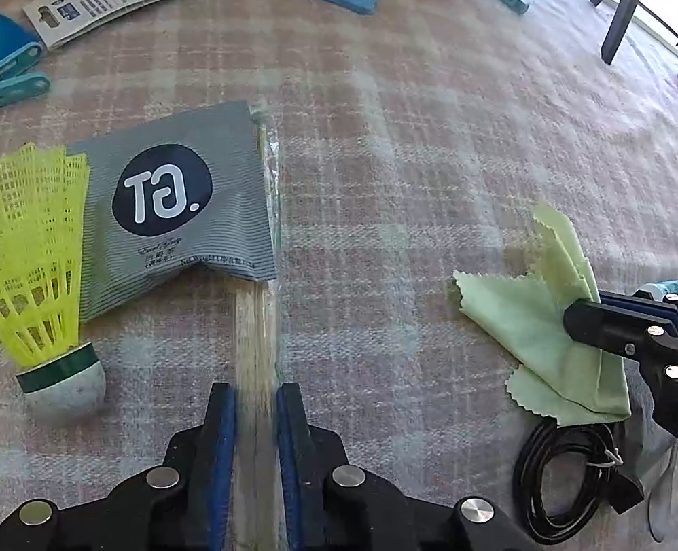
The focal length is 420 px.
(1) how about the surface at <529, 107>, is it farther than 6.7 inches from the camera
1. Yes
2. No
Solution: 1
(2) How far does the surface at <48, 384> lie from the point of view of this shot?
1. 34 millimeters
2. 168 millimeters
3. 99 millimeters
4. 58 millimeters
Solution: 3
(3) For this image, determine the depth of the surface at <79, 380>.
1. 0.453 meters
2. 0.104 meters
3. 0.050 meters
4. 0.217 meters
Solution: 2
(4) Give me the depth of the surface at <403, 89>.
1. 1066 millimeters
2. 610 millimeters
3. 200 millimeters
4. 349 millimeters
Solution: 3
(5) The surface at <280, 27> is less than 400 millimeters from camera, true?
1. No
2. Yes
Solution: 2
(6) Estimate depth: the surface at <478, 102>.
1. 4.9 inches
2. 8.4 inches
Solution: 2
